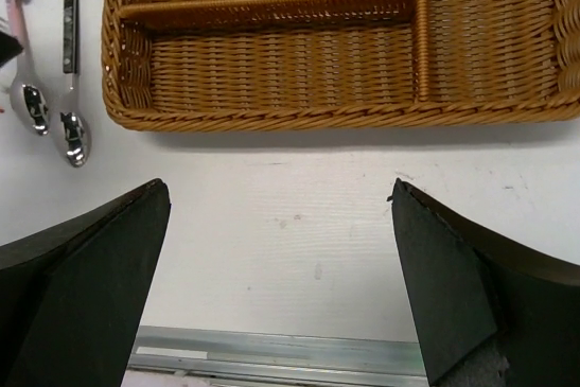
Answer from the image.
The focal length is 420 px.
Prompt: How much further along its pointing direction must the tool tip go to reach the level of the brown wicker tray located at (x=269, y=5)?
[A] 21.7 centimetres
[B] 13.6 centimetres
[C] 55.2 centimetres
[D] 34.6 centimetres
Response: A

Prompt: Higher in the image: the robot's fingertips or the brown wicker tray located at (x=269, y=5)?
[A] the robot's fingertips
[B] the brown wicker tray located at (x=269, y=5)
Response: B

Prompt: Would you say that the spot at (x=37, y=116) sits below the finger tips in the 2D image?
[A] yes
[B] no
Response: B

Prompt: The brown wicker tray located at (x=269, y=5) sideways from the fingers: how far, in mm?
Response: 17 millimetres to the left

